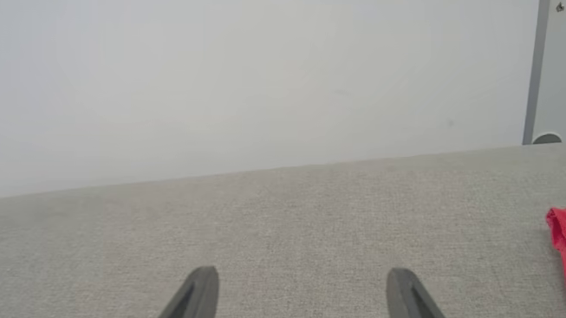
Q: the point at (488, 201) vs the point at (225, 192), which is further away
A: The point at (225, 192).
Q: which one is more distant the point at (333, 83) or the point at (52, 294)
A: That would be the point at (333, 83).
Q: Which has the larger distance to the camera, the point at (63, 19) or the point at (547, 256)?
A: Probably the point at (63, 19).
